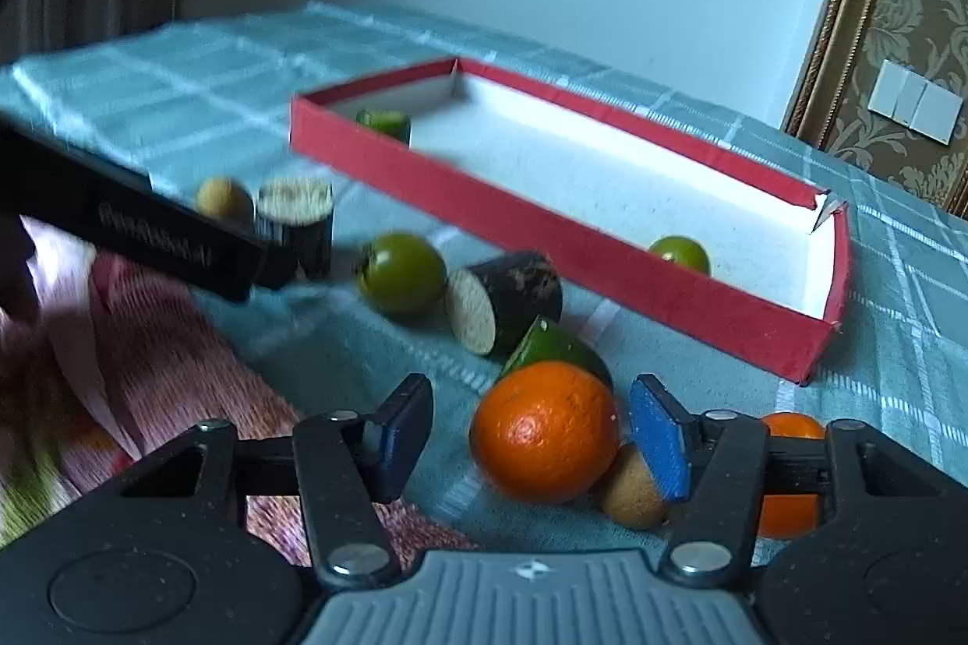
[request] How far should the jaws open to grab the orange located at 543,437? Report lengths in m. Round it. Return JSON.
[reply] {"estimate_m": 0.04}
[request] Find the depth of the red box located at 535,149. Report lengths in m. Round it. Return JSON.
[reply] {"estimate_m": 0.40}
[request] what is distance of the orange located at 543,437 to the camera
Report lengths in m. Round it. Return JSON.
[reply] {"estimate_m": 0.15}
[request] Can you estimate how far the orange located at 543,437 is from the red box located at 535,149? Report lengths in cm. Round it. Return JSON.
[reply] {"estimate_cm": 28}
